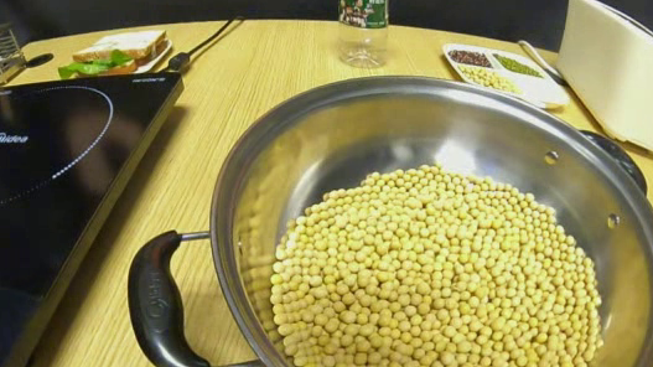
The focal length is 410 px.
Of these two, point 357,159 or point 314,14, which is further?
point 314,14

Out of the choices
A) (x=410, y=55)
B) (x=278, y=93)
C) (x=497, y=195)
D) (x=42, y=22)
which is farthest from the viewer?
(x=42, y=22)

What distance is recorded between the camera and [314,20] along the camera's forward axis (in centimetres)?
73.6

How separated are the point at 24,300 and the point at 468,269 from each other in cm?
27.0

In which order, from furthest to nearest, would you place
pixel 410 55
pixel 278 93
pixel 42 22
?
pixel 42 22 → pixel 410 55 → pixel 278 93

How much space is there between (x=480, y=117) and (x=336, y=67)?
0.821 ft

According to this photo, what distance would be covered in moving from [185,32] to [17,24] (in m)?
0.524

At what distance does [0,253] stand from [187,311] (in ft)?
0.411

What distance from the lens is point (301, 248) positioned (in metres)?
0.249

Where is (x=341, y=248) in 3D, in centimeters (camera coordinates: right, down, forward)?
(1.1, 4.6, 25.3)

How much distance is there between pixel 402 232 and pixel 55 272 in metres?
0.219

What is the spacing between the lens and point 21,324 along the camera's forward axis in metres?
0.145

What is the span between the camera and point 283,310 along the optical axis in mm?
216

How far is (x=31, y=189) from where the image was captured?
21.9 cm

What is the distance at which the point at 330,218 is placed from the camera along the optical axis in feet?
0.888

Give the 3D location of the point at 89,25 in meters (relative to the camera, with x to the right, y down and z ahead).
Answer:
(-0.492, -0.425, 0.720)

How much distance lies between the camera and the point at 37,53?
0.581m

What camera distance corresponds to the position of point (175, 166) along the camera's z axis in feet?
1.072

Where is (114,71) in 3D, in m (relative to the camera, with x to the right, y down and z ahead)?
(-0.252, -0.167, 0.431)

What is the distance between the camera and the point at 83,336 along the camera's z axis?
0.194 meters

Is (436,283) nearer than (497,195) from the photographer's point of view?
Yes

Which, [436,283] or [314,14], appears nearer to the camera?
[436,283]

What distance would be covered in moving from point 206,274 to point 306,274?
67 mm
